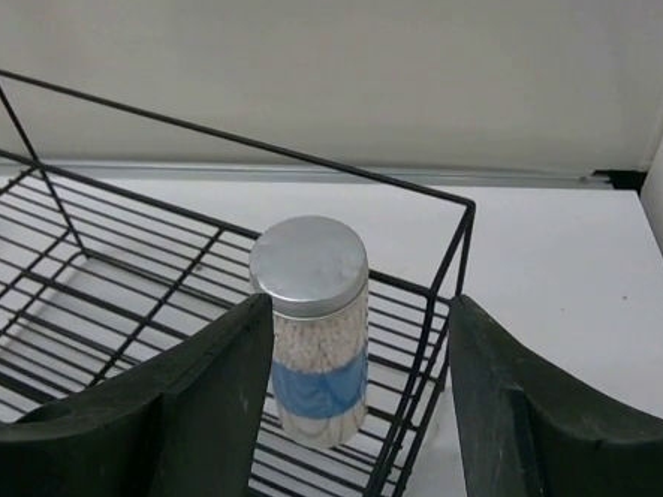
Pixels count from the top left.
I need to know: is pixel (226, 171) nearer the camera than pixel (398, 50) is?
a. Yes b. No

b.

how far away is pixel (524, 240) from the camera in this shot
a. 45 centimetres b. 67 centimetres

b.

pixel (165, 313) further than 30 centimetres from cam
a. No b. Yes

b.

depth from camera for pixel (463, 9)
a. 115 centimetres b. 60 centimetres c. 219 centimetres

b.

What's the depth of pixel (279, 8) in this frame?
a. 44 centimetres b. 22 centimetres c. 63 centimetres d. 31 centimetres

c.

Depth reading at pixel (382, 345)?
a. 92 centimetres b. 37 centimetres c. 58 centimetres d. 143 centimetres

c.

